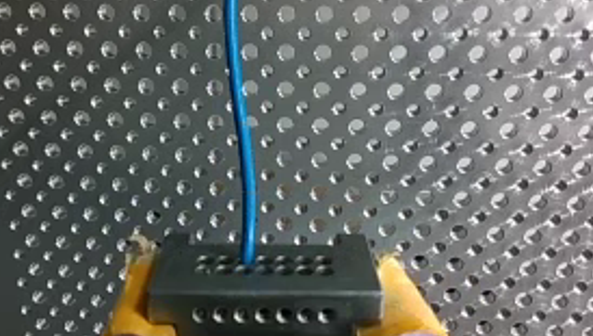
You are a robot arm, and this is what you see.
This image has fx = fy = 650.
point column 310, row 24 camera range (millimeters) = 352
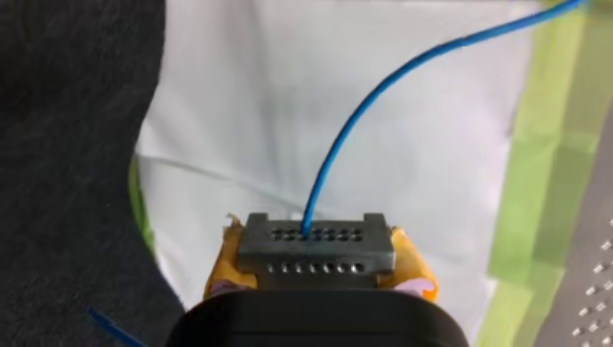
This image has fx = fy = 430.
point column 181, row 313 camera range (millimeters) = 566
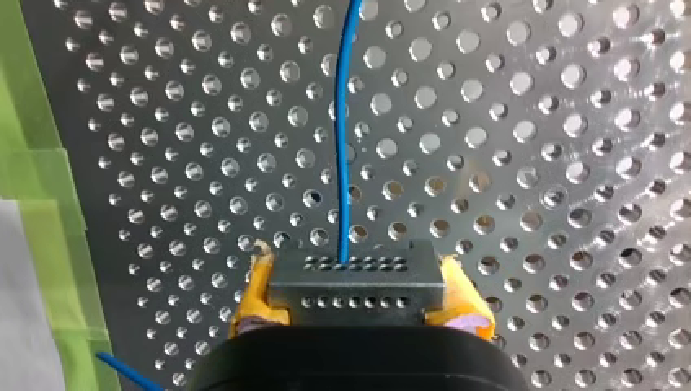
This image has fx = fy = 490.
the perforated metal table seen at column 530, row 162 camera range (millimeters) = 215
